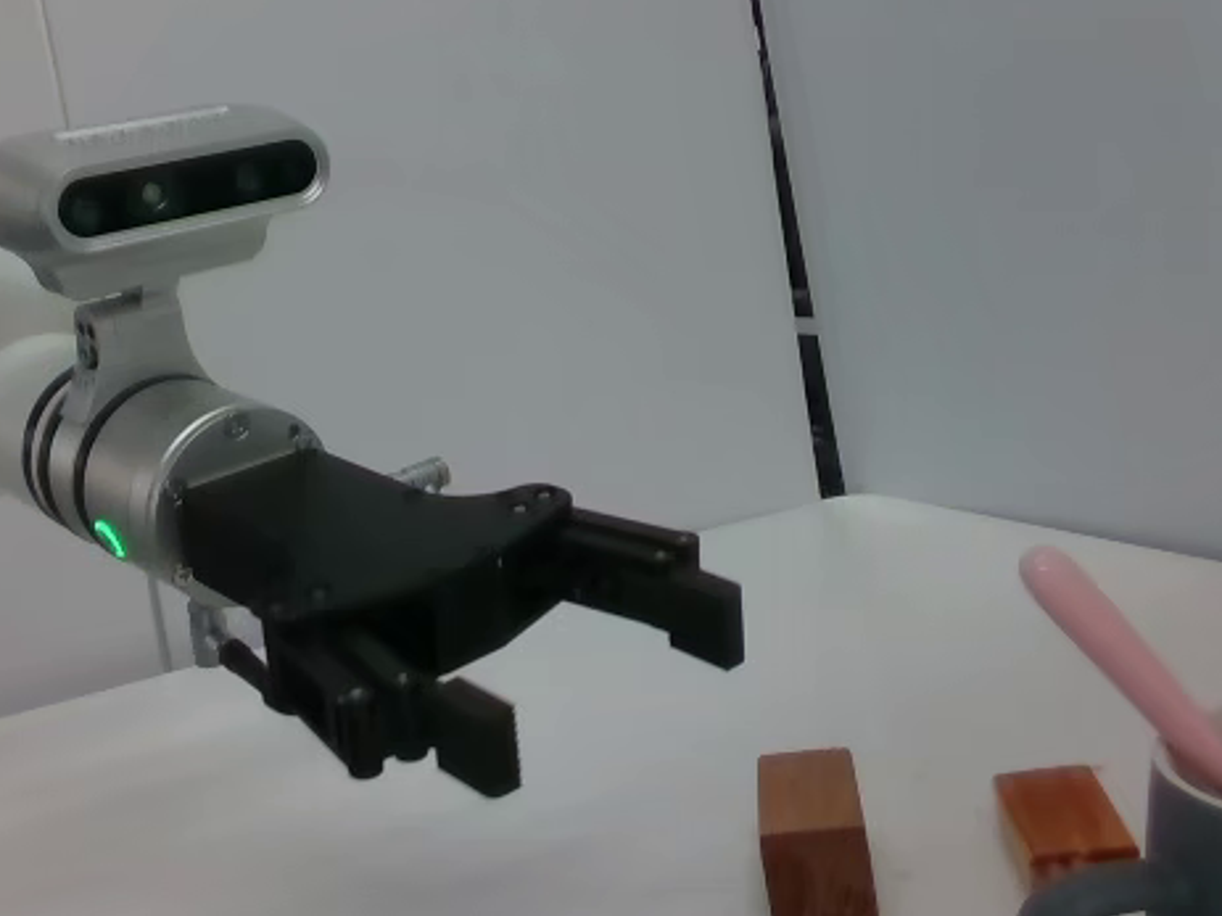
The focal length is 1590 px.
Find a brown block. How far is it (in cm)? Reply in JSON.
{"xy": [814, 848], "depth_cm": 44.7}
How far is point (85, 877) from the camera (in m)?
0.580
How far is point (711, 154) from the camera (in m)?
0.956
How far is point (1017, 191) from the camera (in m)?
0.804
